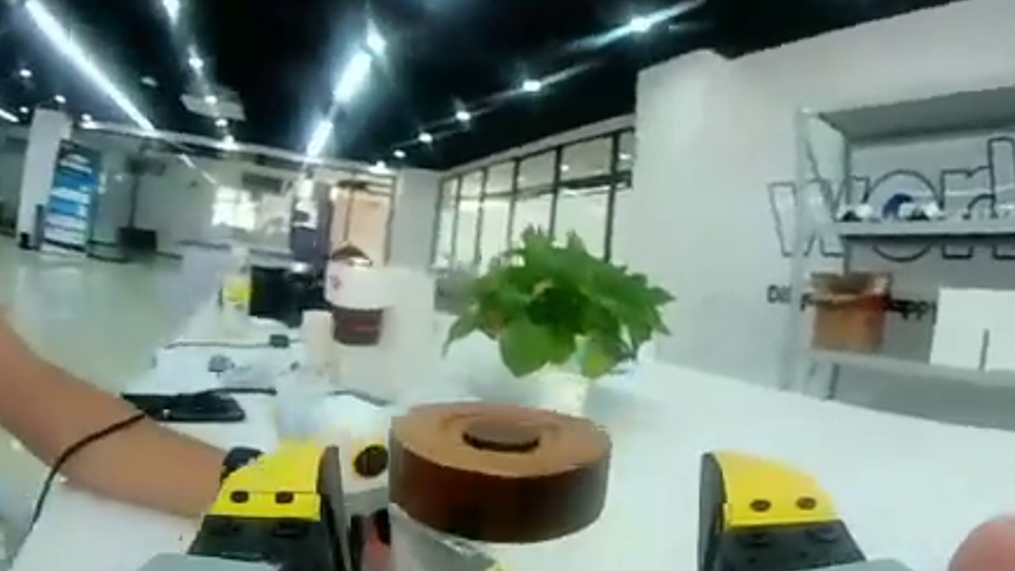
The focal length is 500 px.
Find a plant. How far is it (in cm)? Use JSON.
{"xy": [553, 303], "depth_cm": 75.0}
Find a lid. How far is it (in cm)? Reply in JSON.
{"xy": [480, 471], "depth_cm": 13.0}
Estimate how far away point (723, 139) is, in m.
3.11
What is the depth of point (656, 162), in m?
3.51
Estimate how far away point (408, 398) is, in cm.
65.6
